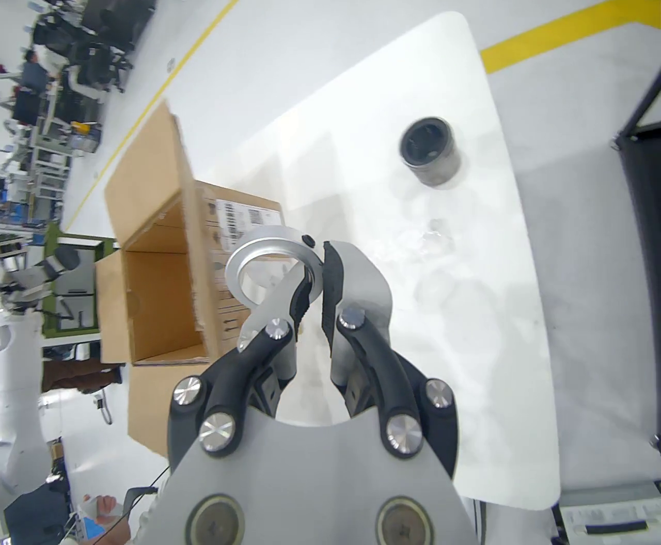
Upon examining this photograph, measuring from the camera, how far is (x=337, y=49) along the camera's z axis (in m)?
1.133

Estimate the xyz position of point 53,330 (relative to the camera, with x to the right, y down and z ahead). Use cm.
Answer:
(-168.3, 42.8, 145.1)

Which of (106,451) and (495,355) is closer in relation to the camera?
(495,355)

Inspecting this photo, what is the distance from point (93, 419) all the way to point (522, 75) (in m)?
4.750

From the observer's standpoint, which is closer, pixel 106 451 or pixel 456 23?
pixel 456 23

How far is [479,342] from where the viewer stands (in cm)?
27.0

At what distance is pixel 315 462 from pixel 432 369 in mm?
296

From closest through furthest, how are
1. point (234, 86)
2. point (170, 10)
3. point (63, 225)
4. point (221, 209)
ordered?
point (221, 209)
point (234, 86)
point (170, 10)
point (63, 225)

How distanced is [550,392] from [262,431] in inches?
12.38

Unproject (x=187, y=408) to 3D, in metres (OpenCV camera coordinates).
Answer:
(-0.037, 0.040, 0.066)

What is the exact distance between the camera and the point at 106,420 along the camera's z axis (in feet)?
8.459

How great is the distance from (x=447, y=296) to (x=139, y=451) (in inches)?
121.86

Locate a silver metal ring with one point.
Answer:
[263,262]

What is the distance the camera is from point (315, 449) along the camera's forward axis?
2.23 inches

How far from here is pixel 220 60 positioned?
1726 millimetres

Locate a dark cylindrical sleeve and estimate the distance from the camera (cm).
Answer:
(430, 151), 24.5 cm

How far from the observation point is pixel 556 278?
63.8 centimetres

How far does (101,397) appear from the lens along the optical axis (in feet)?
8.778

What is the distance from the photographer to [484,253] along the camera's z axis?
0.267 m
